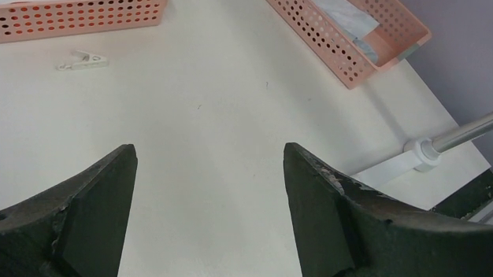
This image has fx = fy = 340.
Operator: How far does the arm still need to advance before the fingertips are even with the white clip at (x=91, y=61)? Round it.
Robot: Approximately 12 inches
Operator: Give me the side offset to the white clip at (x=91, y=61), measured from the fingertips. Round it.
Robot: Left by 7 inches
